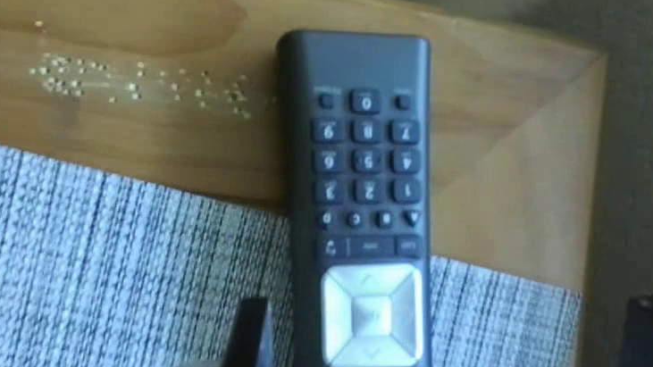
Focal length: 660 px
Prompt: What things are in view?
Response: Remote control, woven mat, wooden surface, small pale bits, dark gripper parts

Prompt: what is distance of the spot at pixel x=457, y=148 to the camera
Response: ~257mm

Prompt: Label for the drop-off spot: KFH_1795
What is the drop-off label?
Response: The drop-off label is KFH_1795.

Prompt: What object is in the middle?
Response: A dark remote control

Prompt: Tell me if the dark remote control @ x=367, y=179 is beyond 110mm from the camera.
Response: yes

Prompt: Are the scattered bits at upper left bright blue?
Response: No, they are pale cream

